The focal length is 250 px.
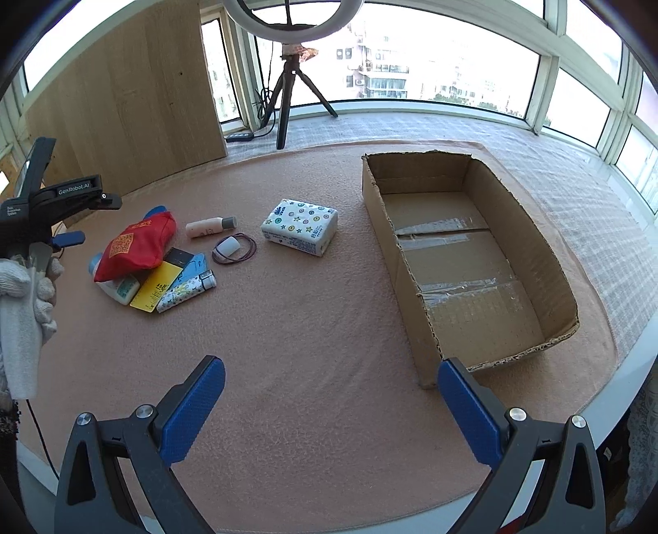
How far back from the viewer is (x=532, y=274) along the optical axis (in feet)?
0.721

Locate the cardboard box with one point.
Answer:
(415,284)

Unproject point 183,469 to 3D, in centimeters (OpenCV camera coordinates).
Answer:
(-13.7, 17.2, 16.0)

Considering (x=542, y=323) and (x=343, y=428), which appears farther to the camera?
(x=542, y=323)

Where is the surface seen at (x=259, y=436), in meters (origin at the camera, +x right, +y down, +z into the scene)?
(-0.061, 0.128, 0.183)

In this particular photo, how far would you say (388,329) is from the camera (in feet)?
0.754

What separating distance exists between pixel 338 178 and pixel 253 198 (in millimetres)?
129

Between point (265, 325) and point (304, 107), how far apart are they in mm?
553

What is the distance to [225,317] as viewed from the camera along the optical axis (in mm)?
245

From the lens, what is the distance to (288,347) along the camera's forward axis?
22.6 cm

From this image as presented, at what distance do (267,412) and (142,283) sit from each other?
23.4 centimetres

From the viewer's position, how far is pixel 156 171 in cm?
41.2

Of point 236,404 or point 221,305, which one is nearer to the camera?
point 236,404

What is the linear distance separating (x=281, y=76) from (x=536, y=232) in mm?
506

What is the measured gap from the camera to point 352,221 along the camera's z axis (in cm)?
30.6

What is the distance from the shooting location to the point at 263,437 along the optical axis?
182mm

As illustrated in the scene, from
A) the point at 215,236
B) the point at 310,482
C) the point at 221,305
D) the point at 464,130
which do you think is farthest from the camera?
the point at 464,130

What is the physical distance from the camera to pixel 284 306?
24.9 cm
